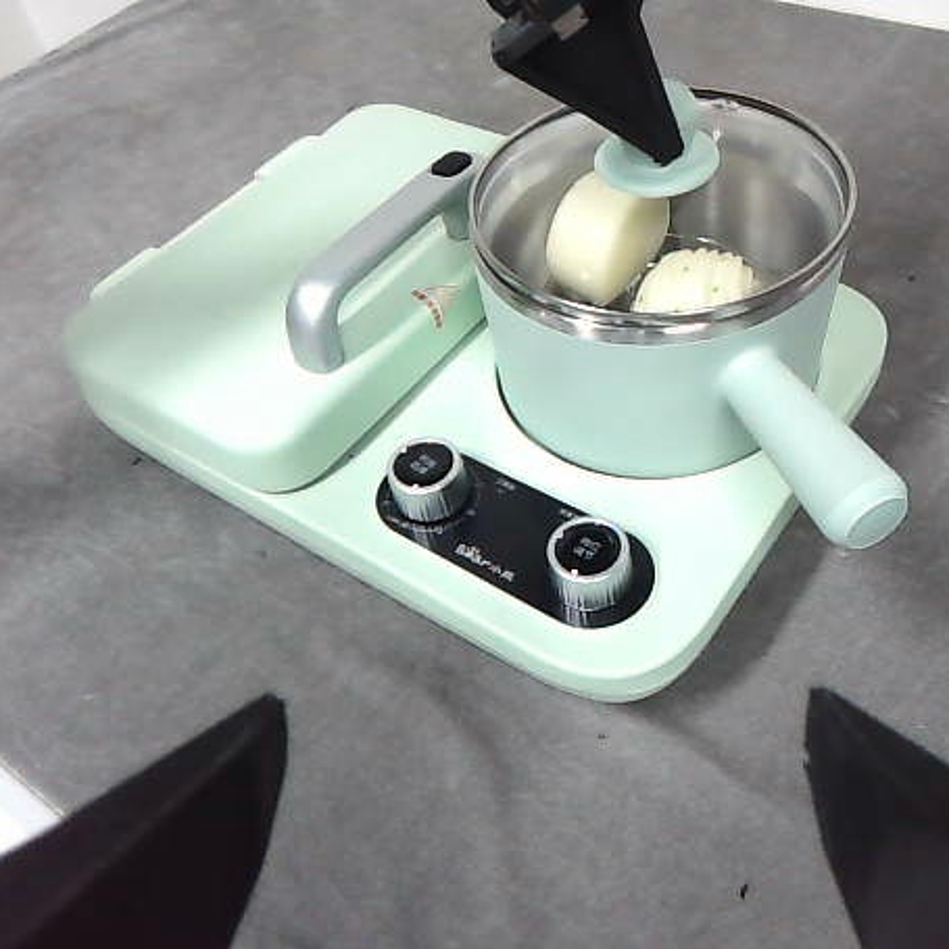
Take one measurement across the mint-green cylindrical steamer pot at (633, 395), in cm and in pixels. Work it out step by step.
Physical size: about 14.0 cm
Opposite edges: (497, 364), (830, 308)
Apparent size = sqrt((830 - 497)^2 + (364 - 308)^2) = 338 px
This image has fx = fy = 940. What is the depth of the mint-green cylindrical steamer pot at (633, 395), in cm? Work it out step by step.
Distance = focal length * physical size / apparent size = 940 * 14.0 / 338 = 38.9 cm
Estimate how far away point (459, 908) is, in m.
0.360
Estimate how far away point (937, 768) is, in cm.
9.9
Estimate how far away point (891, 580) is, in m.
0.428
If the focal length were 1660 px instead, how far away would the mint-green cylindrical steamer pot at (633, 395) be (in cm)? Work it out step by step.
Distance = focal length * physical size / apparent size = 1660 * 14.0 / 338 = 68.8 cm
